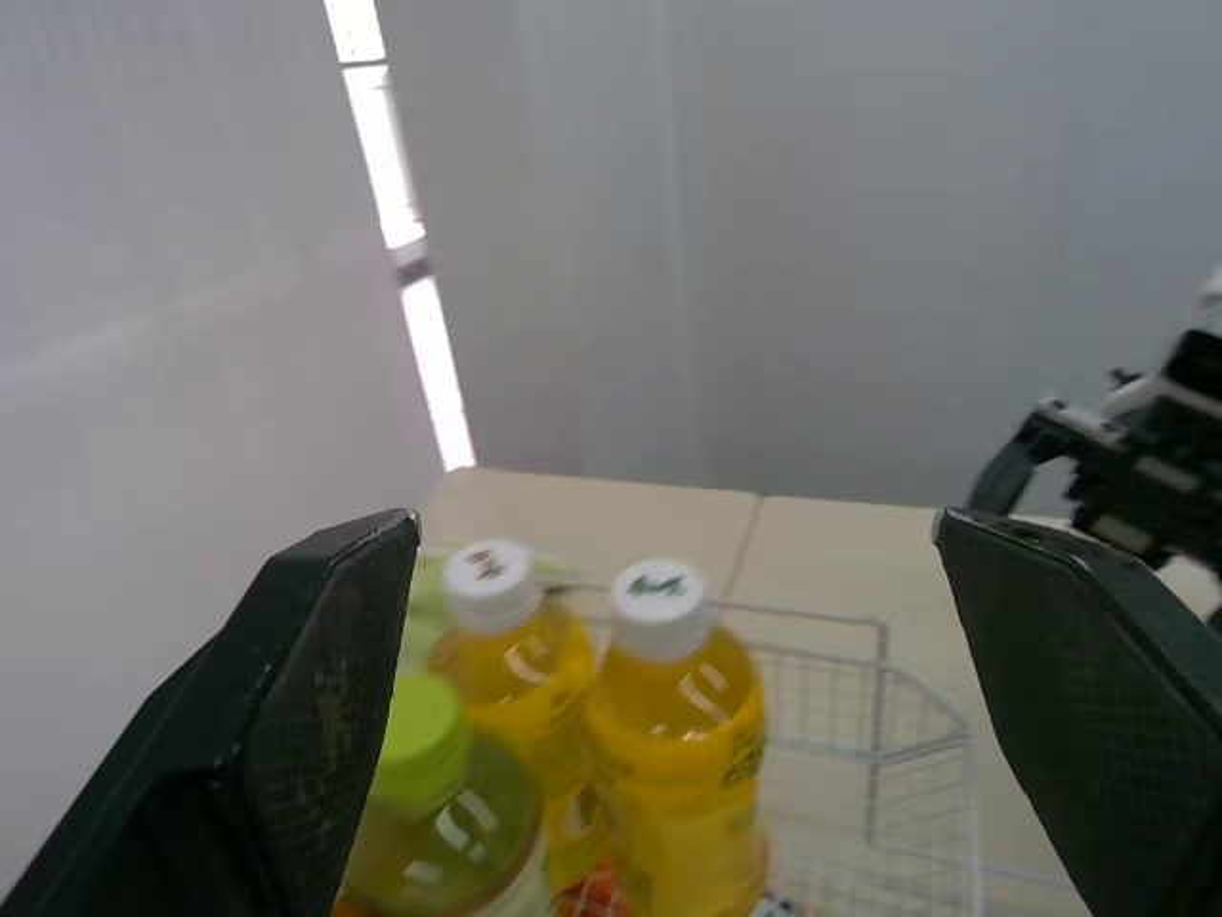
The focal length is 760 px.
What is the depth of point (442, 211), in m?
0.904
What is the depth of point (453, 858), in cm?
19.9
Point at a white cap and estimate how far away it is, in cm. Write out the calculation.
Position in the image: (663, 616)
Edge pixels: (664, 558), (664, 660)
Apparent size = 660 - 558 = 102 px
Actual size ≈ 3.2 cm
Depth = focal length × actual size / apparent size = 760 × 3.2 / 102 = 23.8 cm
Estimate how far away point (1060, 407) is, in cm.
26.7
